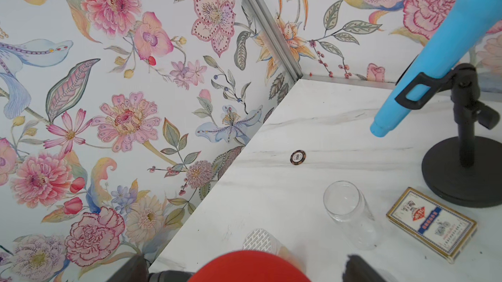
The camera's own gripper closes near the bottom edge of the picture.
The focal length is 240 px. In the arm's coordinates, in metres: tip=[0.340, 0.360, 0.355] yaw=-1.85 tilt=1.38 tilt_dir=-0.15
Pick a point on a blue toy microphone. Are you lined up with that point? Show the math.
Blue toy microphone: pixel (463, 28)
Spot straight below the gripper: (247, 272)
Error right in the picture ≈ 0.184 m
Error up in the picture ≈ 0.187 m
Picture right, in the arm's axes = (cos(yaw), sin(yaw)) = (cos(-1.85), sin(-1.85)) = (-0.276, -0.961)
Picture up, in the arm's axes = (-sin(yaw), cos(yaw)) = (0.961, -0.276)
Move = error right · picture right + error up · picture up = 0.184 · (-0.276, -0.961) + 0.187 · (0.961, -0.276) = (0.129, -0.228) m
New position = tip + move = (0.340, 0.360) + (0.129, -0.228) = (0.469, 0.132) m
Distance to move = √(0.129² + (-0.228)²) = 0.262 m
Lined up (within 0.02 m)? 0.262 ≥ 0.02, so no
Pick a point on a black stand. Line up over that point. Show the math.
Black stand: pixel (473, 170)
Spot straight below the gripper: (247, 272)
Error right in the picture ≈ 0.190 m
Error up in the picture ≈ 0.199 m
Picture right, in the arm's axes = (cos(yaw), sin(yaw)) = (cos(-1.85), sin(-1.85)) = (-0.276, -0.961)
Picture up, in the arm's axes = (-sin(yaw), cos(yaw)) = (0.961, -0.276)
Move = error right · picture right + error up · picture up = 0.190 · (-0.276, -0.961) + 0.199 · (0.961, -0.276) = (0.139, -0.238) m
New position = tip + move = (0.340, 0.360) + (0.139, -0.238) = (0.479, 0.122) m
Distance to move = √(0.139² + (-0.238)²) = 0.276 m
Lined up already (within 0.02 m)? 0.276 ≥ 0.02, so no
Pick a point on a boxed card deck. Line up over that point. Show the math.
Boxed card deck: pixel (432, 223)
Spot straight below the gripper: (247, 272)
Error right in the picture ≈ 0.107 m
Error up in the picture ≈ 0.146 m
Picture right, in the arm's axes = (cos(yaw), sin(yaw)) = (cos(-1.85), sin(-1.85)) = (-0.276, -0.961)
Picture up, in the arm's axes = (-sin(yaw), cos(yaw)) = (0.961, -0.276)
Move = error right · picture right + error up · picture up = 0.107 · (-0.276, -0.961) + 0.146 · (0.961, -0.276) = (0.111, -0.143) m
New position = tip + move = (0.340, 0.360) + (0.111, -0.143) = (0.451, 0.217) m
Distance to move = √(0.111² + (-0.143)²) = 0.181 m
Lined up already (within 0.02 m)? 0.181 ≥ 0.02, so no
